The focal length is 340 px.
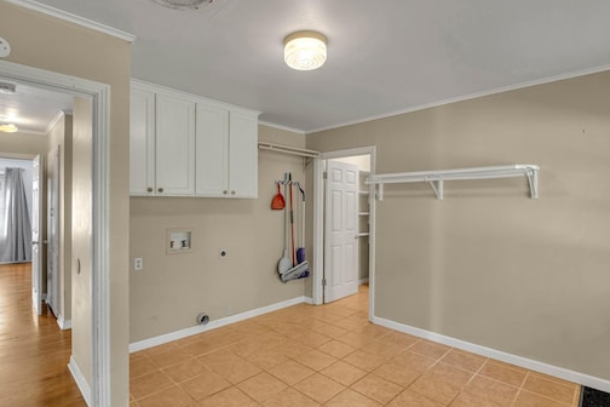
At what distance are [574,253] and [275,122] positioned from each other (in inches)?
131

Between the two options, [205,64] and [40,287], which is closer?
[205,64]

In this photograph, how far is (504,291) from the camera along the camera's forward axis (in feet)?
10.5

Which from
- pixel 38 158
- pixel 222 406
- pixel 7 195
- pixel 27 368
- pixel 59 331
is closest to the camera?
pixel 222 406

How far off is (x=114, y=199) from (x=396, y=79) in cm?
237

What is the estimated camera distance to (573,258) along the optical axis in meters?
2.86

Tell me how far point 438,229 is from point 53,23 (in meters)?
3.53

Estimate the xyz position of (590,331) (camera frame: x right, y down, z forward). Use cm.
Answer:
(223, 101, 278)

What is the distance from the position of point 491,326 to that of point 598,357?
74 centimetres

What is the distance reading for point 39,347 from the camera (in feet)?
10.8

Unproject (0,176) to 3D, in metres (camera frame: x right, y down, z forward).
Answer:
(-7.46, -0.67, 7.91)

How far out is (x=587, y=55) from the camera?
2.52 meters

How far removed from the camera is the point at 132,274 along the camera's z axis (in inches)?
125

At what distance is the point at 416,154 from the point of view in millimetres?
3752

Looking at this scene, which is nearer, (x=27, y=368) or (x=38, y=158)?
(x=27, y=368)

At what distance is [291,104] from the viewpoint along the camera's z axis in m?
3.63

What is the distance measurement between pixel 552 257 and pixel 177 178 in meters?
3.36

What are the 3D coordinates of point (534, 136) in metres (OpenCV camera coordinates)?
(1.96, -0.58, 3.03)

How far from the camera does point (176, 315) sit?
3.46m

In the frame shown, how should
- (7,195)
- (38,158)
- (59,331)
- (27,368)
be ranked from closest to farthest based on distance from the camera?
(27,368), (59,331), (38,158), (7,195)

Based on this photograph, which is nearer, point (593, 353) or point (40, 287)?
point (593, 353)

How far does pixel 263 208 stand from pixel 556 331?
3.16 metres

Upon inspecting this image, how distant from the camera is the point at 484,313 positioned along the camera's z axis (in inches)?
130
